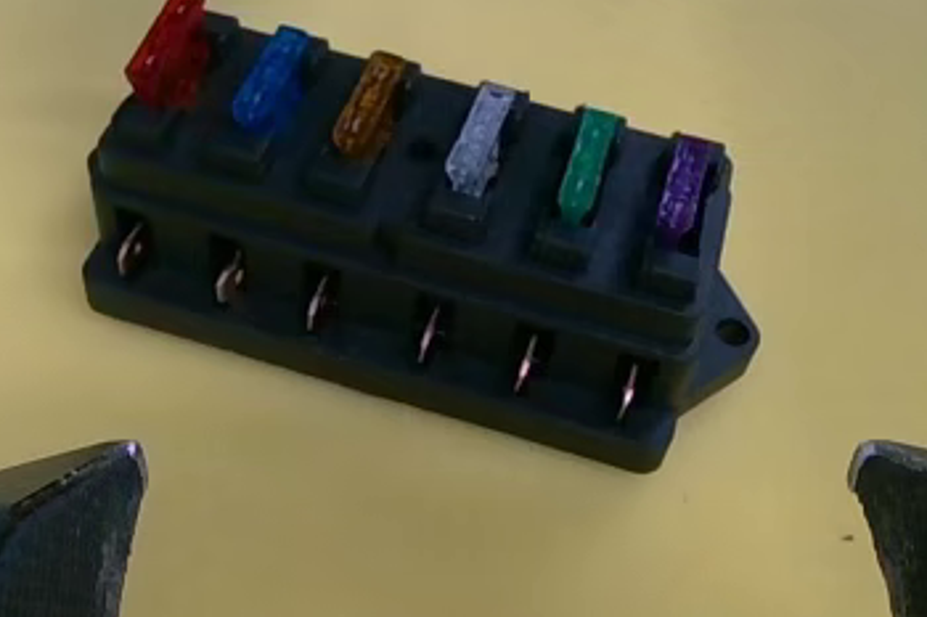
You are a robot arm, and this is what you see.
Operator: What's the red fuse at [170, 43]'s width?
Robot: 1 cm
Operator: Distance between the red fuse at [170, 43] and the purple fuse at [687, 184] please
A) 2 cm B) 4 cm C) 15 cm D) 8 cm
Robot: D
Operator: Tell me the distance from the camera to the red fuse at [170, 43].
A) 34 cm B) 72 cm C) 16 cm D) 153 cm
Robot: C
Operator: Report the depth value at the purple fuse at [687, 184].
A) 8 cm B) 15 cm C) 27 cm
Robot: B
